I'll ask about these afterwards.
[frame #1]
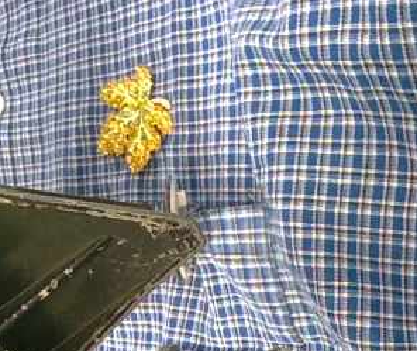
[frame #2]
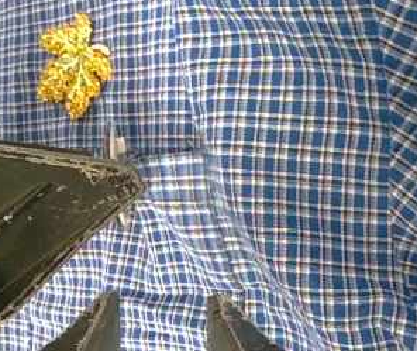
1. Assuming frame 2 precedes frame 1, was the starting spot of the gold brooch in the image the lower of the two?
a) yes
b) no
b)
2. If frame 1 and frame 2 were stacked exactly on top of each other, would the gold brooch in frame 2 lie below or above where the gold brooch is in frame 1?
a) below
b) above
b)
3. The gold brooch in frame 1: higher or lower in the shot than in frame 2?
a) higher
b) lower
b)
